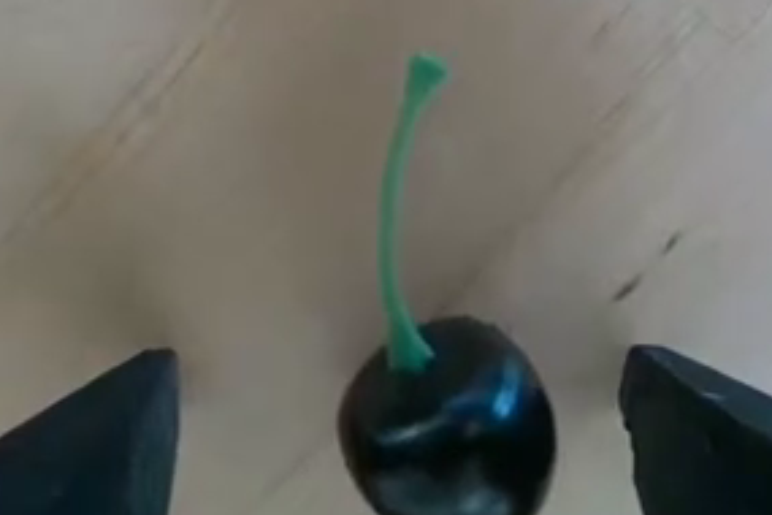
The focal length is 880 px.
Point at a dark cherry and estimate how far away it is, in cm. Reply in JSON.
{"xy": [442, 426], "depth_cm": 9.2}
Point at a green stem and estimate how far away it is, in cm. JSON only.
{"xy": [407, 348], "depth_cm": 9.9}
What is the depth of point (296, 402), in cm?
10.9
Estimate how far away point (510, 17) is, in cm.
9.6
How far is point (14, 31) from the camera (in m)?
0.095
